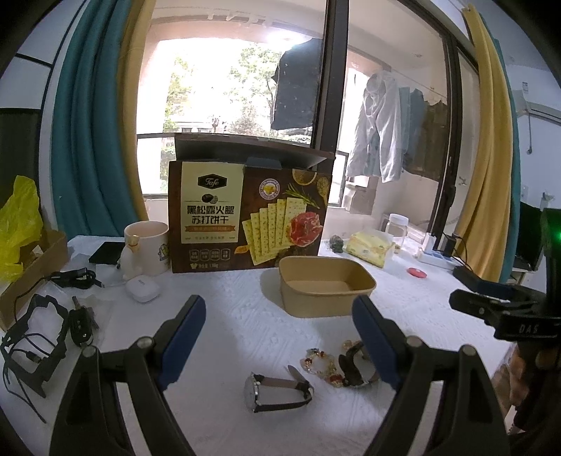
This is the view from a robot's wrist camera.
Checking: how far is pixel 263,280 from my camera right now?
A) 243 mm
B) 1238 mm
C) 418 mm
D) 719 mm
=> C
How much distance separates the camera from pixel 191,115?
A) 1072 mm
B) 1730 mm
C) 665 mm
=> C
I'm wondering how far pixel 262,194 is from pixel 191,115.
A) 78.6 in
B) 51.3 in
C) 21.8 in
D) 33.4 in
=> C
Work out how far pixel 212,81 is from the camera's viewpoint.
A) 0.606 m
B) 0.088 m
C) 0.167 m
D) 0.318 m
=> A
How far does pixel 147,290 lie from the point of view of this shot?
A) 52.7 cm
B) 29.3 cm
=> B
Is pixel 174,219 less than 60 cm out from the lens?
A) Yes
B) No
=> A
